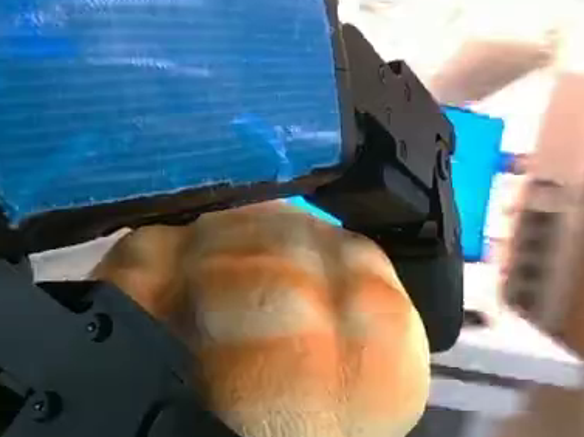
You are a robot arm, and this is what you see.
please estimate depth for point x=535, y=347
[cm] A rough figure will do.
121cm.
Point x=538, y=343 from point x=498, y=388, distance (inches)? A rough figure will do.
7in.
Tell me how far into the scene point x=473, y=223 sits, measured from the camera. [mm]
1356mm.
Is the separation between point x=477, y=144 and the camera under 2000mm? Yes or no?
Yes.
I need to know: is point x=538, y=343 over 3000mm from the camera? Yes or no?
No.
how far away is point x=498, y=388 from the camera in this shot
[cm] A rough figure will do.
114cm.
